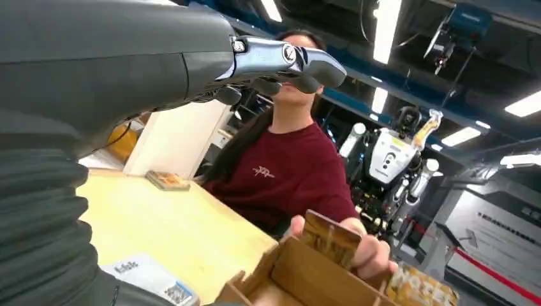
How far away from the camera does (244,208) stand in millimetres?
726

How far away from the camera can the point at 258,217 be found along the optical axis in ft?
2.33
